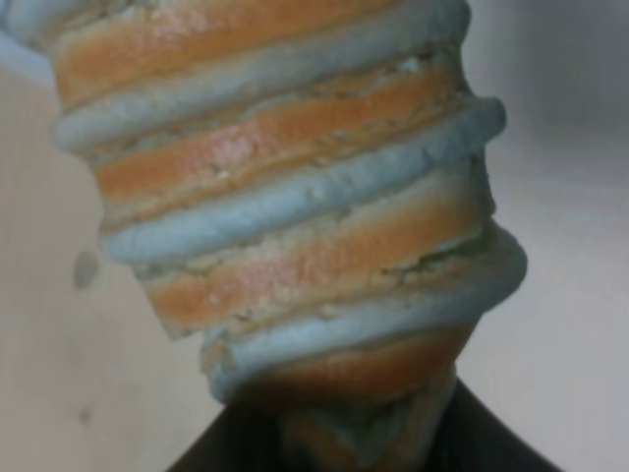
Measured from the camera, the spot at column 315, row 454 is 8.5 cm away.
In the real scene, the spot at column 105, row 343 and the spot at column 315, row 454 are separated by 31.1 cm, point to point.
Seen from the camera, the spot at column 110, row 299 lies at a depth of 36.7 cm.
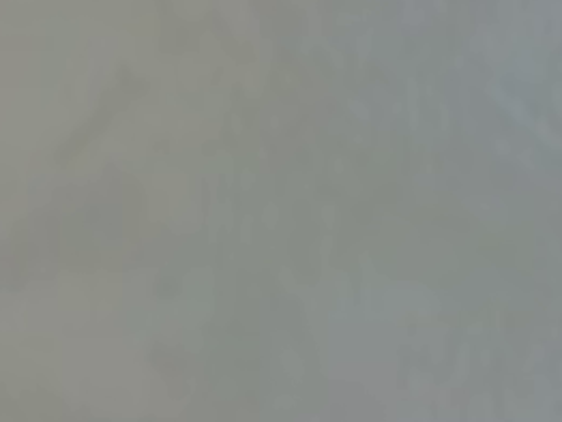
Measured from the camera, the spot at column 194, row 13 is 48.2 cm away.
In the real scene, the spot at column 421, row 356 and the spot at column 112, row 420 are separated by 9.4 cm, point to point.
Seen from the camera, the spot at column 305, row 26 lies at a depth of 46.8 cm.
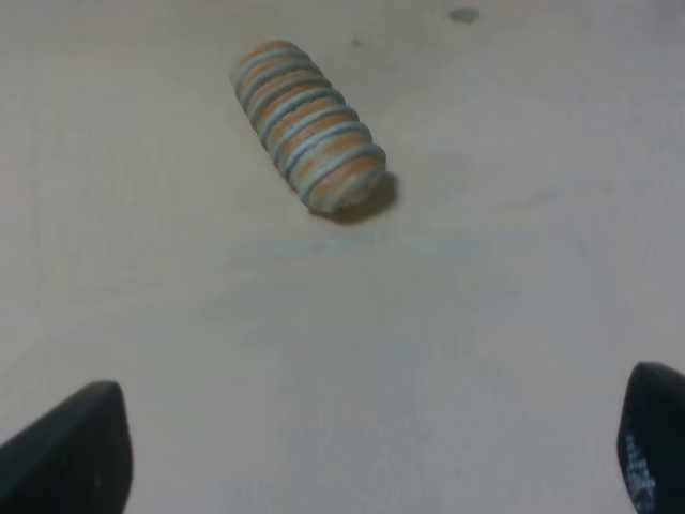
Measured from the camera, the spot at column 26, row 197 is 44.2 cm away.
In the real scene, the spot at column 643, row 321 and the spot at column 28, row 271 are separated by 38.1 cm, point to point.
Seen from the camera, the spot at column 553, row 480 lies at a depth of 34.1 cm.
